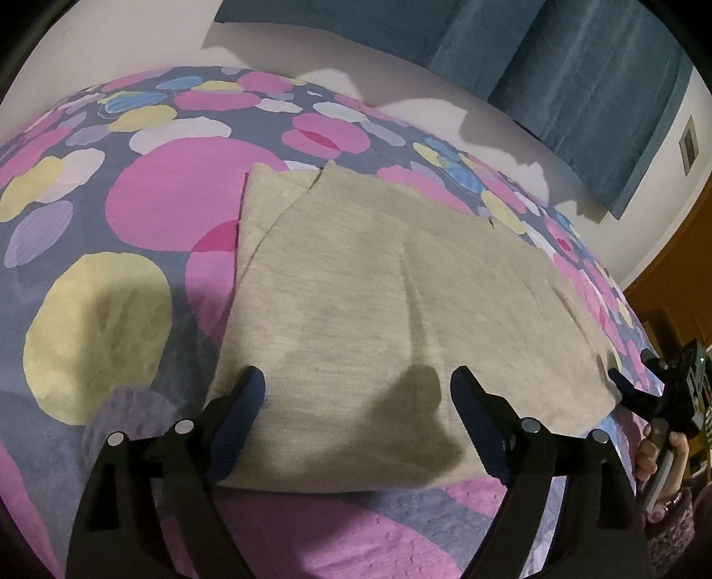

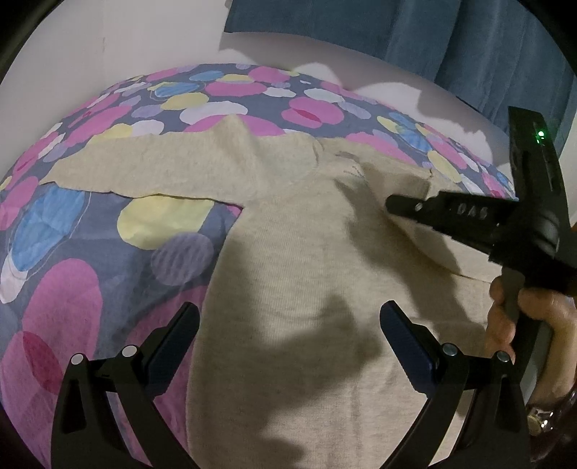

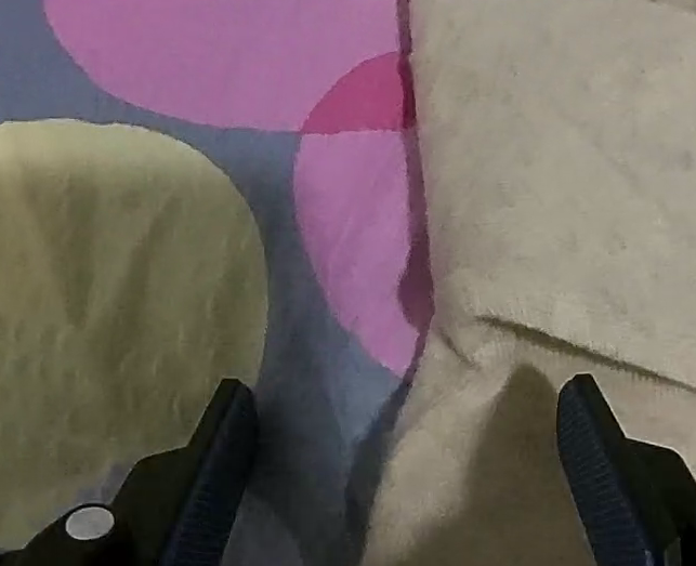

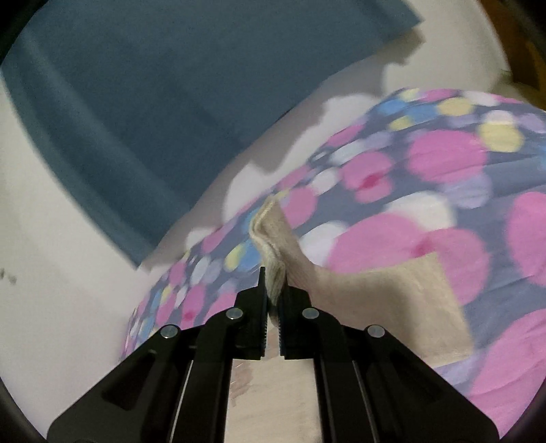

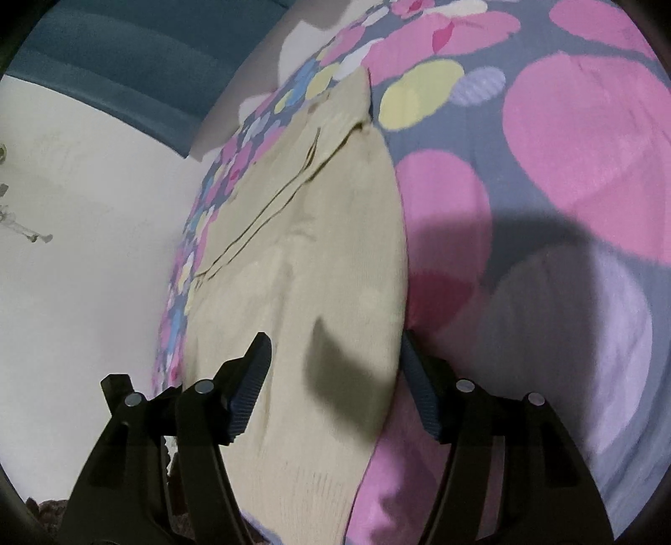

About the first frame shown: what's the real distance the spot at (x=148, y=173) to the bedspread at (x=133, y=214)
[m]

0.058

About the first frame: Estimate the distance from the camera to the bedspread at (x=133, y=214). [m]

0.132

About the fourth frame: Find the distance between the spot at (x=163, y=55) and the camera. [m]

0.383

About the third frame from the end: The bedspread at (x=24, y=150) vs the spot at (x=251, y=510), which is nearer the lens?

spot at (x=251, y=510)

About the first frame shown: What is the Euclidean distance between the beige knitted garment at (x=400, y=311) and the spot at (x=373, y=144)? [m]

0.307

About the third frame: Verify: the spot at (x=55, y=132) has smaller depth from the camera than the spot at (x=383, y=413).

No.

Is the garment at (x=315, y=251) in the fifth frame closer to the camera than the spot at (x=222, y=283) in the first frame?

No.

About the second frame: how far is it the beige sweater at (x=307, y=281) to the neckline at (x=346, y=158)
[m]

0.208

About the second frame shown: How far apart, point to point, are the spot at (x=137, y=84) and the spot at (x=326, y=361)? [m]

0.809

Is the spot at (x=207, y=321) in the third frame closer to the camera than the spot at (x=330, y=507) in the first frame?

No.

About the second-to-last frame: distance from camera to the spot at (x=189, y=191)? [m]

0.607

